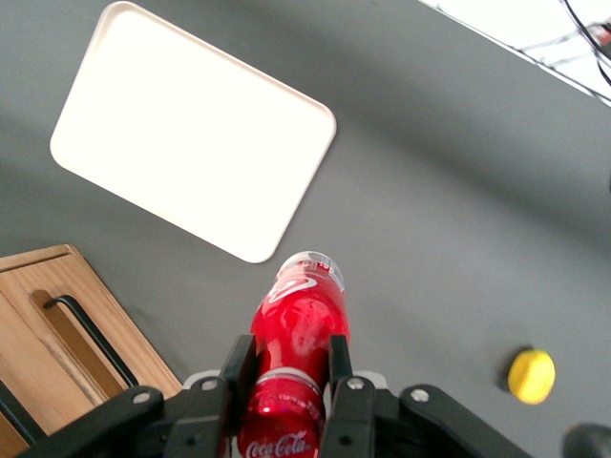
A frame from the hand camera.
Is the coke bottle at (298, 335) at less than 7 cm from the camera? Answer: No
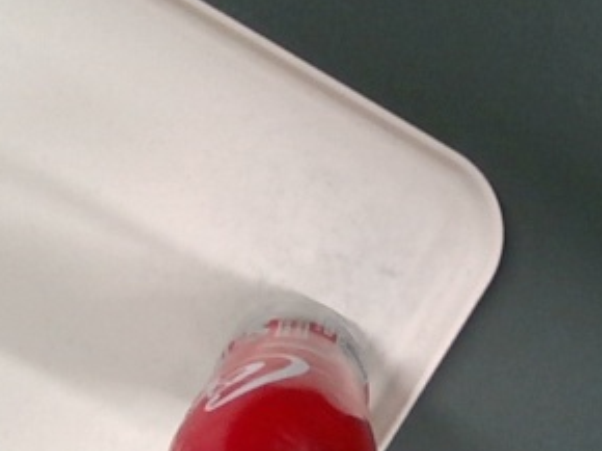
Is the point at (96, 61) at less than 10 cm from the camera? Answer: No
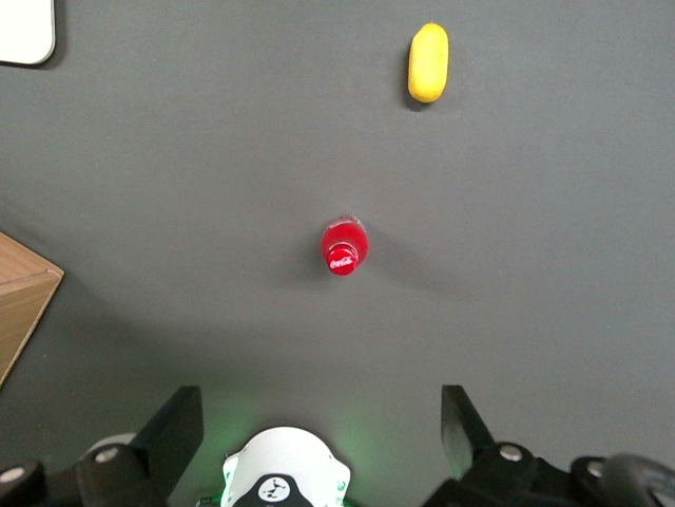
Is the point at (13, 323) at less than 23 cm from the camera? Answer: No
